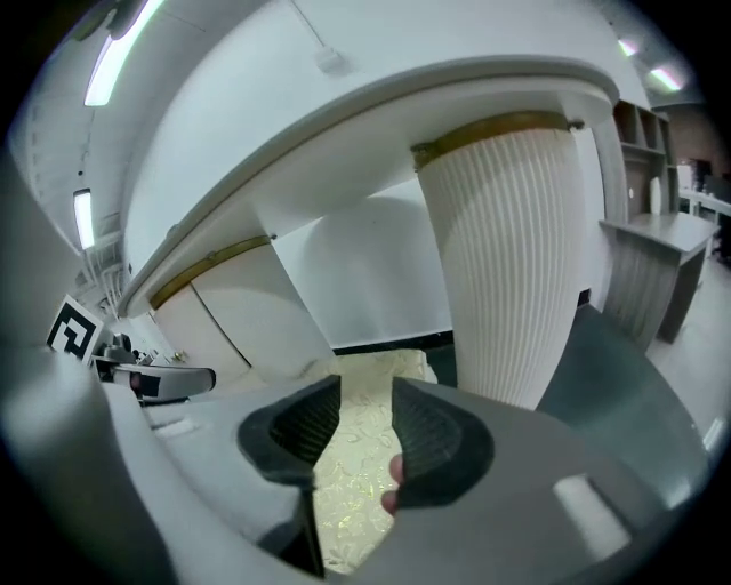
Estimate depth: point x=251, y=331.
Answer:
Around 34.1 centimetres.
Which of point x=280, y=351 and point x=241, y=383 is at the greater distance from the camera?
Answer:
I think point x=280, y=351.
distance camera point x=270, y=286
Answer:
Looks like 39.7 centimetres.
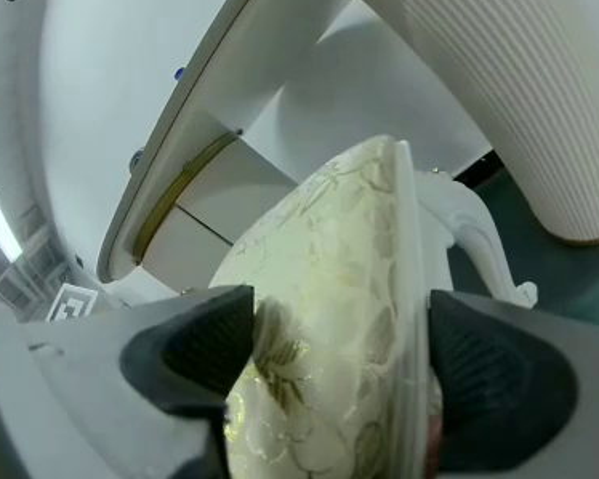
Estimate depth: point x=197, y=157.
Answer:
Around 43.8 centimetres.
Which of point x=511, y=66 and point x=327, y=48 is at the greater distance from the camera?
Answer:
I think point x=327, y=48.
distance camera point x=257, y=351
Answer:
Looks like 10.7 centimetres.
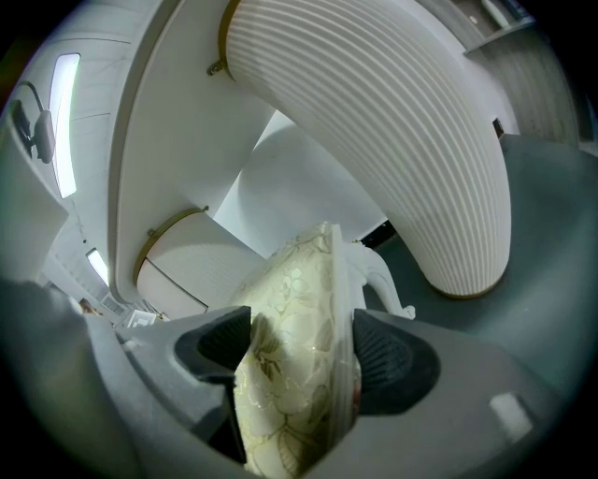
Estimate depth: point x=249, y=195.
Answer:
Around 64.3 centimetres.
Which of point x=283, y=237 and point x=369, y=352 is at the greater distance from the camera?
Answer:
I think point x=283, y=237.
distance camera point x=263, y=177
Answer:
Looks like 58.6 centimetres.
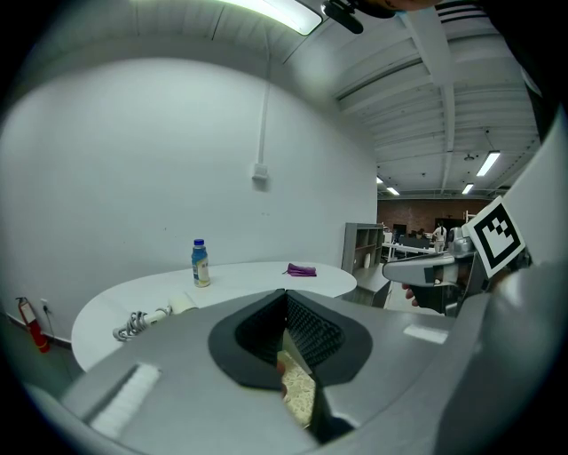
Estimate depth: point x=401, y=210.
Answer:
Around 455.8 centimetres.
Which of point x=376, y=133 and point x=193, y=250 is at the greater distance from the camera?
Answer:
I think point x=376, y=133.
distance camera point x=203, y=139
Answer:
Looks like 64.0 centimetres.
